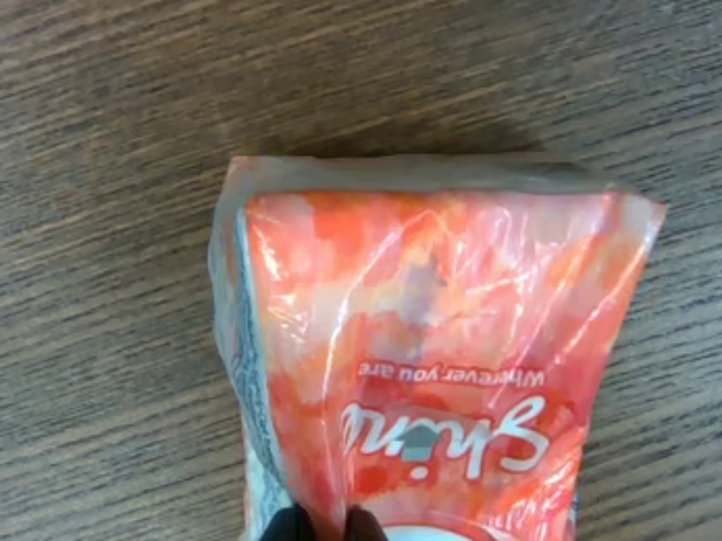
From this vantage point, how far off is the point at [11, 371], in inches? 4.2 inches.
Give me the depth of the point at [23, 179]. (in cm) It's 9.7 centimetres away.
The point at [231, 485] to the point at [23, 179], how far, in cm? approx 6.2 centimetres
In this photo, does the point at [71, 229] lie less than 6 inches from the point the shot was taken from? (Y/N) Y
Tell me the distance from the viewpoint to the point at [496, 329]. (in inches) 3.5 inches.
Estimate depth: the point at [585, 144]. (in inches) Maybe 4.2 inches.
